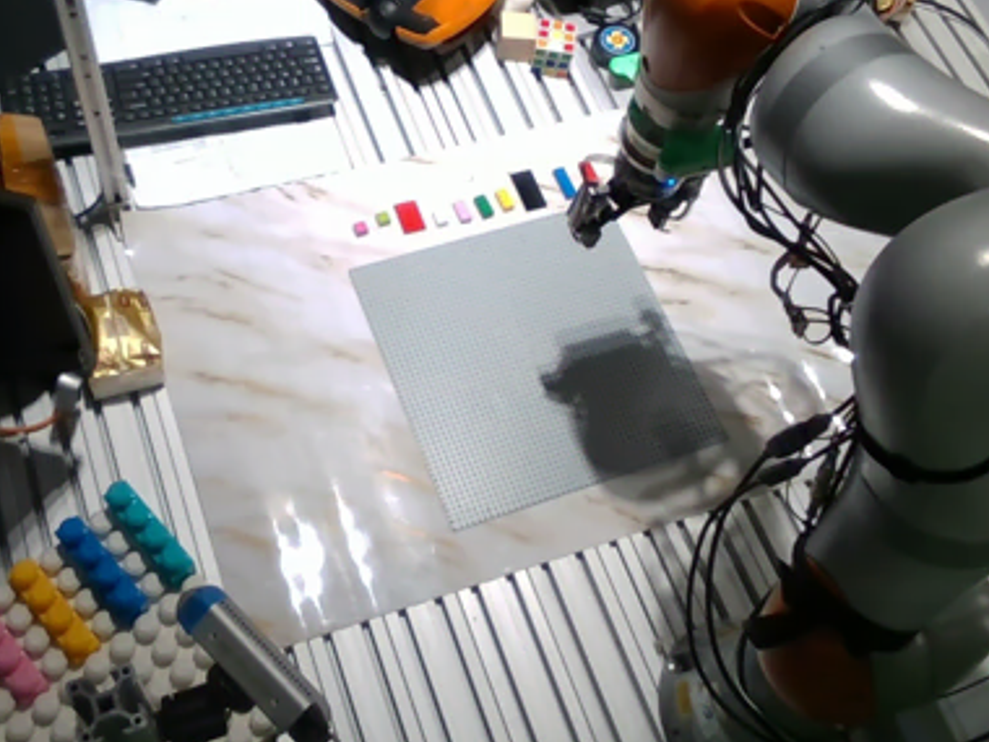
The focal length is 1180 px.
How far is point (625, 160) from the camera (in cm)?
120.3
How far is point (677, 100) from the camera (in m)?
1.071
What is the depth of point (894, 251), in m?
0.740
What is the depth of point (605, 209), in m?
1.270
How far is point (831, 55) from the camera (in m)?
0.853
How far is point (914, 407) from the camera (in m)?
0.746
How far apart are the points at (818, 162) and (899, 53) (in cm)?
9.6
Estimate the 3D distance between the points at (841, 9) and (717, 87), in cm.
12.0
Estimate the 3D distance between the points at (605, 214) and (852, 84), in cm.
45.4
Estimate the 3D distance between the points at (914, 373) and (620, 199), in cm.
57.1
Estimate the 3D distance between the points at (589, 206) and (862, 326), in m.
0.524
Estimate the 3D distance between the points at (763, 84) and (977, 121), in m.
0.157
